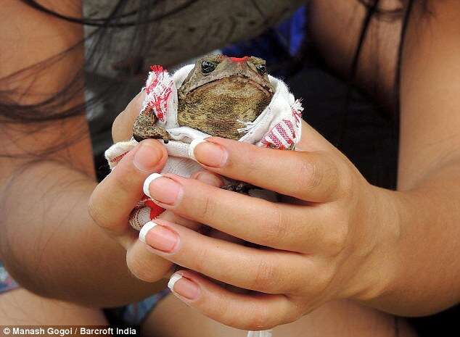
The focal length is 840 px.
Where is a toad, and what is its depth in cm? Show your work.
Location: (215, 98)
Opposite edges: (133, 135), (266, 75)
Apparent span = sqrt((266 - 133)^2 + (135 - 75)^2) = 146 px
True span ≈ 6.7 cm
Depth = focal length * true span / apparent span = 840 * 6.7 / 146 = 38.5 cm
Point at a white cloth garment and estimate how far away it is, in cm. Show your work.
Location: (178, 147)
Opposite edges: (105, 153), (301, 108)
Apparent span = sqrt((301 - 105)^2 + (153 - 108)^2) = 201 px
True span ≈ 9.1 cm
Depth = focal length * true span / apparent span = 840 * 9.1 / 201 = 38.0 cm
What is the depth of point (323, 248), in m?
0.369
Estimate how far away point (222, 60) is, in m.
0.385
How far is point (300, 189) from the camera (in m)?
0.353
